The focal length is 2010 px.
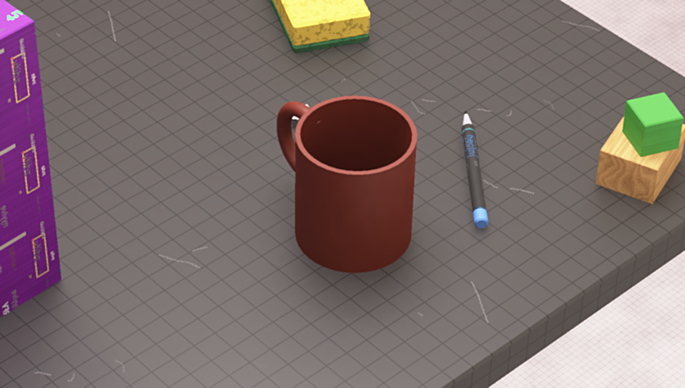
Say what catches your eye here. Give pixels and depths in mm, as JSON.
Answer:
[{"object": "cube", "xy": [652, 124], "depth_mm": 1305}]

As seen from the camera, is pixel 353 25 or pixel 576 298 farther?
pixel 353 25

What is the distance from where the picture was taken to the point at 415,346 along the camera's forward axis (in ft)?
4.048

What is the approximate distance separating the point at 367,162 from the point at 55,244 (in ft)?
0.695

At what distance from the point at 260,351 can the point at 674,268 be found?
1383 mm

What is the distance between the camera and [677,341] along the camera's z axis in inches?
95.92

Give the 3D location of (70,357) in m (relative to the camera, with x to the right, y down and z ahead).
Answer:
(-0.165, 0.099, 1.222)

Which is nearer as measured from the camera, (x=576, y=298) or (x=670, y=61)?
(x=576, y=298)

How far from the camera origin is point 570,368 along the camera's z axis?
2400 mm

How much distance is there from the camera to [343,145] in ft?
4.280

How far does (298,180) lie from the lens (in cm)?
126.2

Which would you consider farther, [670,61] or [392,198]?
[670,61]

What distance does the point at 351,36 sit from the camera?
4.769ft

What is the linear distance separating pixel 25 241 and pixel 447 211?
28.1 cm

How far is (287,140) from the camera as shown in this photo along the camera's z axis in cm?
131.8

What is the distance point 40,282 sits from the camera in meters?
1.256

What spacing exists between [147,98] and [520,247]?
11.46 inches

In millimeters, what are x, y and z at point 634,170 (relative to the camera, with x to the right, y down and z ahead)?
(192, -16, 1323)
